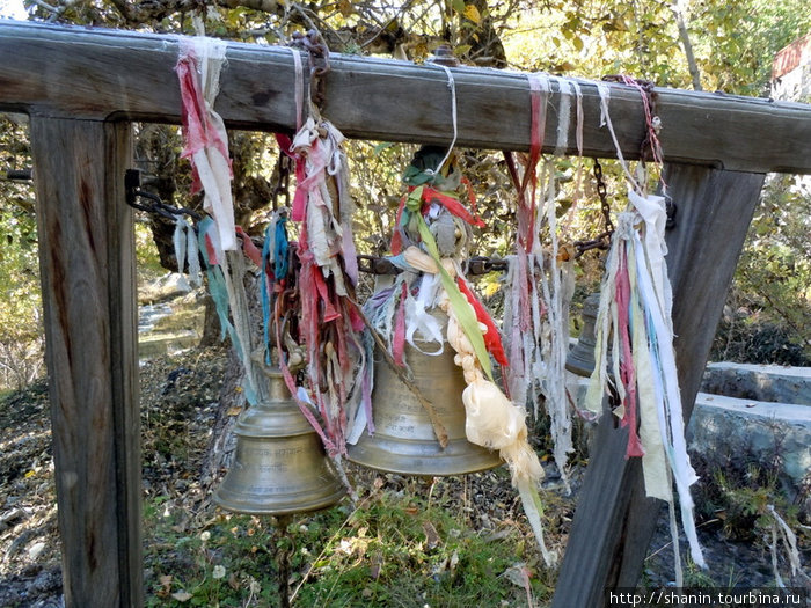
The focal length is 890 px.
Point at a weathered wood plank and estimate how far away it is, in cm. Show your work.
Pixel: (90, 356)
Edges: (77, 123), (104, 602)
Size in the image = sqrt((104 - 77)**2 + (602 - 123)**2) = 480 px
Actual size ~ 71.9 cm
Depth = focal length * actual size / size in the image = 890 * 71.9 / 480 = 133.3 cm
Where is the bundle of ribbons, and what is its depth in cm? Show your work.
Pixel: (643, 343)
Edges: (626, 82), (678, 583)
Size in the image = sqrt((678 - 626)**2 + (583 - 82)**2) = 504 px
Actual size ~ 80.3 cm
Depth = focal length * actual size / size in the image = 890 * 80.3 / 504 = 141.8 cm
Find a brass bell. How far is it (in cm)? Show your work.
Pixel: (414, 422)
Edges: (425, 474), (435, 313)
Size in the image = sqrt((435 - 425)**2 + (474 - 313)**2) = 161 px
Actual size ~ 25.3 cm
Depth = focal length * actual size / size in the image = 890 * 25.3 / 161 = 139.9 cm
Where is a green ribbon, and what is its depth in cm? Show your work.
Pixel: (455, 299)
Edges: (411, 192), (492, 380)
Size in the image = sqrt((492 - 411)**2 + (380 - 192)**2) = 205 px
Actual size ~ 31.1 cm
Depth = focal length * actual size / size in the image = 890 * 31.1 / 205 = 135.0 cm
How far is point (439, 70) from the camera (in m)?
1.36
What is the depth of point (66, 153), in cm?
126.5
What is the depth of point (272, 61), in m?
1.29
